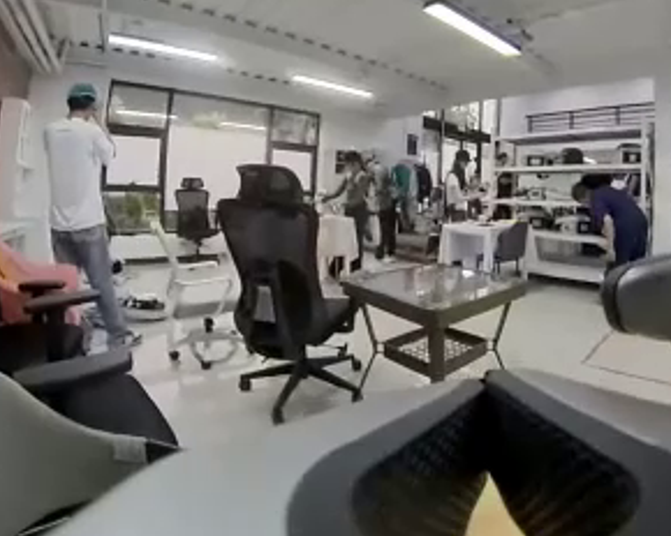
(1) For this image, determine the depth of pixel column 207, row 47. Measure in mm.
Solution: I'd estimate 3673 millimetres.
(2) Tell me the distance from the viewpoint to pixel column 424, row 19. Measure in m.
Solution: Depth: 2.749 metres.
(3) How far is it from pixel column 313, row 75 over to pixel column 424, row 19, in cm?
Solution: Roughly 196.7 centimetres.
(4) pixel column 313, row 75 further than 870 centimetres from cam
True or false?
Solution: false
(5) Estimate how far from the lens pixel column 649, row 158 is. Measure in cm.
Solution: Maybe 230.5 centimetres.
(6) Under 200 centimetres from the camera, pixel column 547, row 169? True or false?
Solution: false
